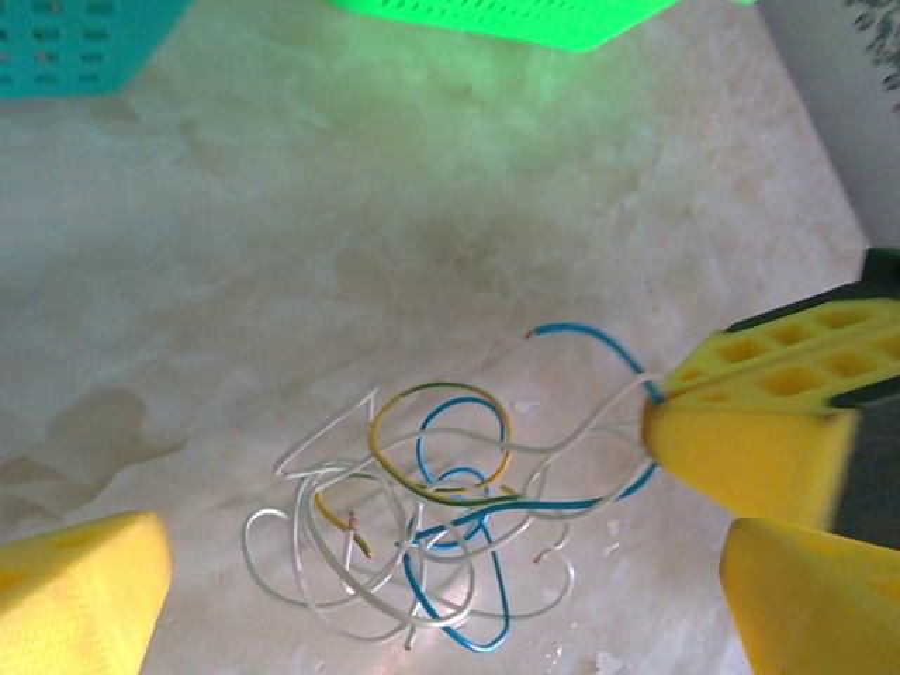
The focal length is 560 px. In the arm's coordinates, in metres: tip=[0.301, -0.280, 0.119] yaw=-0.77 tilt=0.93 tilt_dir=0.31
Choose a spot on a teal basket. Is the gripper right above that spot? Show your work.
Teal basket: pixel (63, 48)
Spot straight below the gripper: (271, 536)
Error right in the image ≈ -0.078 m
Error up in the image ≈ 0.116 m
Image right, in the arm's axes = (cos(yaw), sin(yaw)) = (cos(-0.77), sin(-0.77)) = (0.718, -0.696)
Image up, in the arm's axes = (-sin(yaw), cos(yaw)) = (0.696, 0.718)
Move = error right × image right + error up × image up = -0.078 × (0.718, -0.696) + 0.116 × (0.696, 0.718) = (0.025, 0.138) m
Goal = tip + move = (0.301, -0.280) + (0.025, 0.138) = (0.326, -0.142) m
Length of the move = √(0.025² + 0.138²) = 0.140 m
Lined up (within 0.02 m)? 0.140 ≥ 0.02, so no
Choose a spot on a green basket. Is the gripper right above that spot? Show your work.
Green basket: pixel (570, 24)
Spot straight below the gripper: (271, 536)
Error right in the image ≈ 0.111 m
Error up in the image ≈ 0.244 m
Image right, in the arm's axes = (cos(yaw), sin(yaw)) = (cos(-0.77), sin(-0.77)) = (0.718, -0.696)
Image up, in the arm's axes = (-sin(yaw), cos(yaw)) = (0.696, 0.718)
Move = error right × image right + error up × image up = 0.111 × (0.718, -0.696) + 0.244 × (0.696, 0.718) = (0.250, 0.098) m
Goal = tip + move = (0.301, -0.280) + (0.250, 0.098) = (0.551, -0.182) m
Length of the move = √(0.250² + 0.098²) = 0.269 m
Lined up (within 0.02 m)? 0.269 ≥ 0.02, so no
